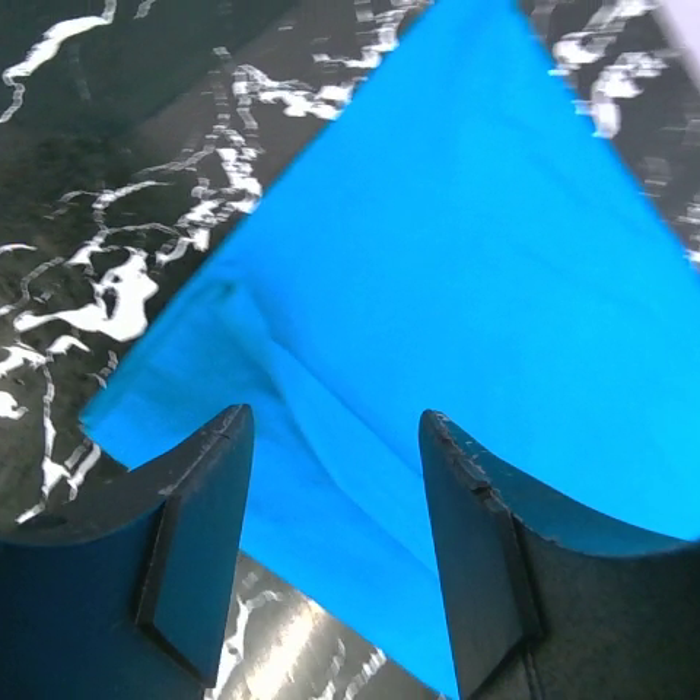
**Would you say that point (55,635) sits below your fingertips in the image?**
yes

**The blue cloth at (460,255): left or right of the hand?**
right

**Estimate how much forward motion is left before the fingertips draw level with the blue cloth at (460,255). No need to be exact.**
0.17 meters

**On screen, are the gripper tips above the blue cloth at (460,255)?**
no

